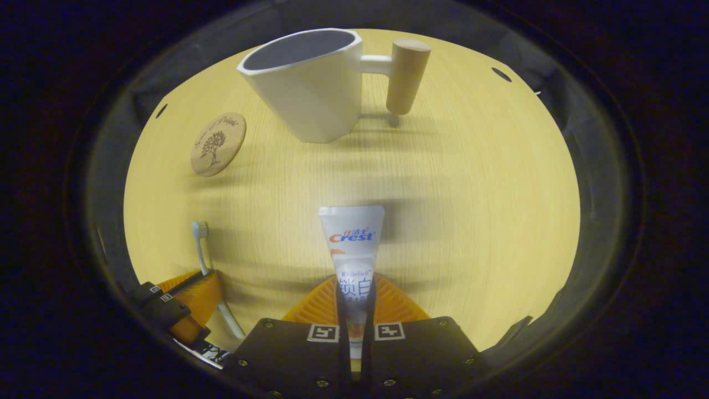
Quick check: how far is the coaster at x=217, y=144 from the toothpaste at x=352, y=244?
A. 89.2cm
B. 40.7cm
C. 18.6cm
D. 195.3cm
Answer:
C.
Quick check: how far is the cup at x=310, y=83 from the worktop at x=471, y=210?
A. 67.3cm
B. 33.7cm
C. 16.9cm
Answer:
C.
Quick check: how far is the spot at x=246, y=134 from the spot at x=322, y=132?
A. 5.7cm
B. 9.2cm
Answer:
B.
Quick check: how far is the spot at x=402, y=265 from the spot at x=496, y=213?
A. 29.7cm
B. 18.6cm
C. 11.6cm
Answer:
C.
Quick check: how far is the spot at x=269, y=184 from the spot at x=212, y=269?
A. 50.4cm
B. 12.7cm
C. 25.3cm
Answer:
B.
